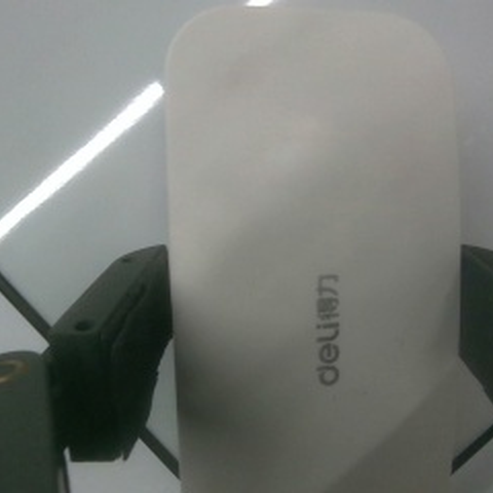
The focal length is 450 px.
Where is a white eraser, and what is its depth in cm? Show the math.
Location: (313, 148)
Endpoints: (171, 250), (459, 250)
Span in pixels = 459 − 171 = 288 px
Physical span ≈ 5.6 cm
Distance from the camera = focal length × physical span / span in pixels = 450 × 5.6 / 288 = 8.8 cm
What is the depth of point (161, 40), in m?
0.11
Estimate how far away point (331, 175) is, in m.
0.08
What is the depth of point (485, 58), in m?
0.12
